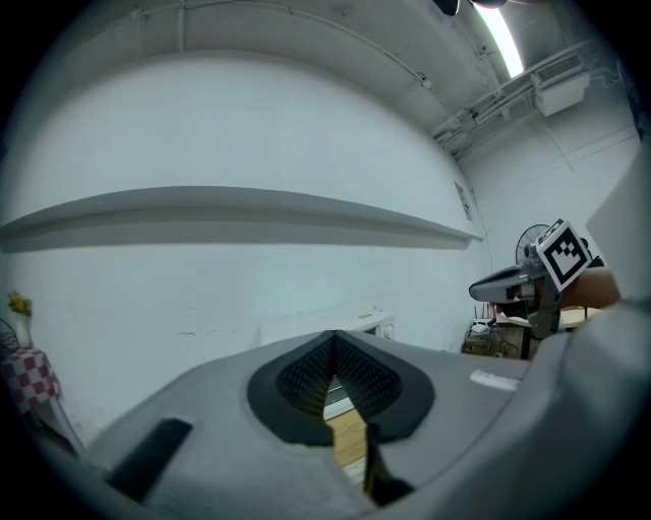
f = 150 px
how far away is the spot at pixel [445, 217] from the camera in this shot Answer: approx. 112.2 centimetres
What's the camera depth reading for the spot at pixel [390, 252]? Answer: approx. 93.4 centimetres
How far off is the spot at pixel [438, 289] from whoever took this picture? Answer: approx. 115.0 centimetres
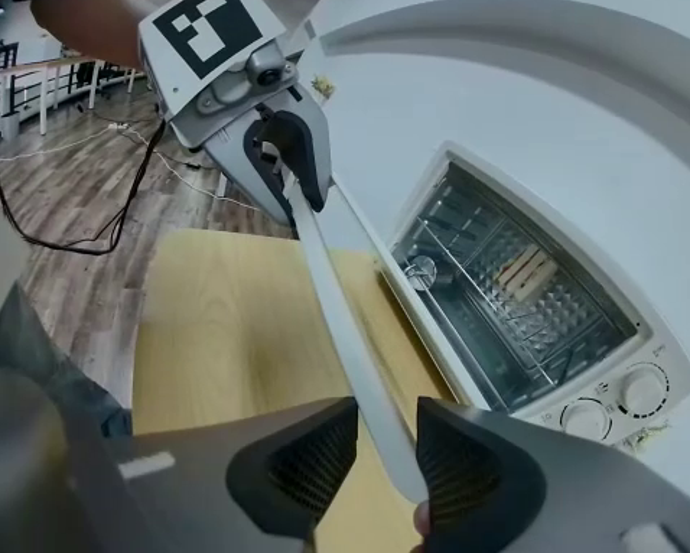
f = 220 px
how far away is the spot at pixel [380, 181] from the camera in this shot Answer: approx. 85.3 centimetres
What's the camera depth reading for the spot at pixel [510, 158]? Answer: approx. 41.0 centimetres
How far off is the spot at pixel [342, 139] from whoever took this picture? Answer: approx. 118.9 centimetres
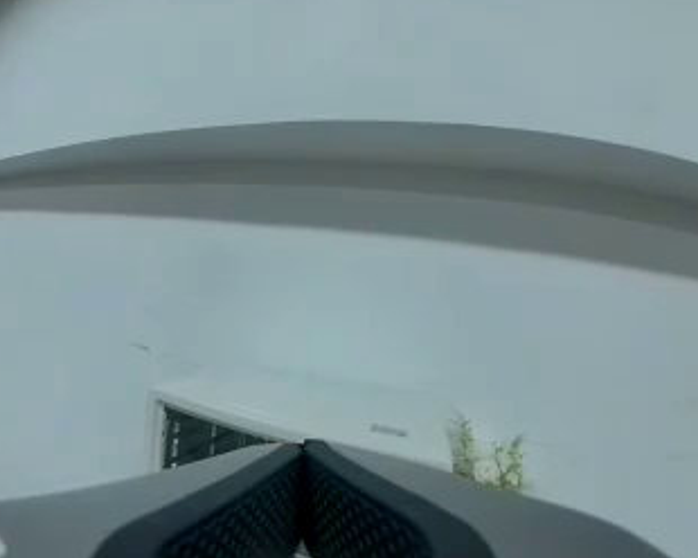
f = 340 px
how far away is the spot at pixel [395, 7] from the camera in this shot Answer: approx. 56.8 centimetres
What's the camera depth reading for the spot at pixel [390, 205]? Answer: approx. 68.9 centimetres
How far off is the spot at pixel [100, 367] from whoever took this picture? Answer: approx. 78.5 centimetres
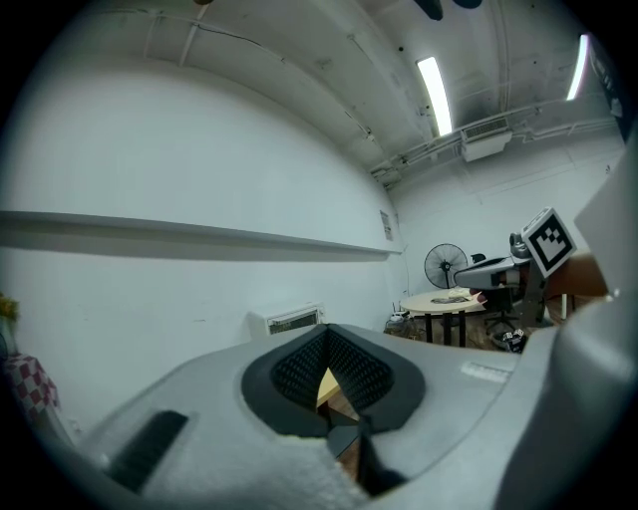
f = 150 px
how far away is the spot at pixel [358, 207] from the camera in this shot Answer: approx. 191.5 centimetres
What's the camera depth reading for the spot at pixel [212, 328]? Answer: approx. 70.5 centimetres
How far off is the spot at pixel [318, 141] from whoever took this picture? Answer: approx. 161.2 centimetres
